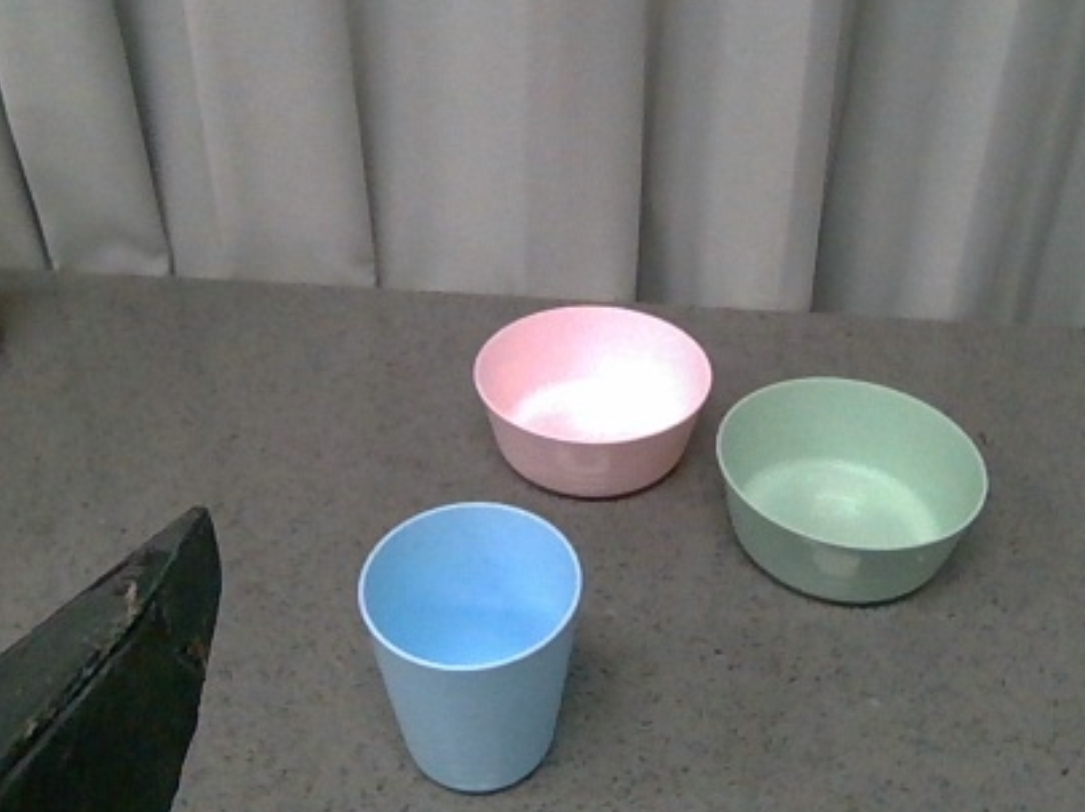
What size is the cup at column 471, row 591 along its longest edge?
roughly 10.0 centimeters
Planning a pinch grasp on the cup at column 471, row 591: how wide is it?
roughly 7.0 centimeters
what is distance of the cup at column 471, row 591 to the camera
roughly 41.1 centimeters
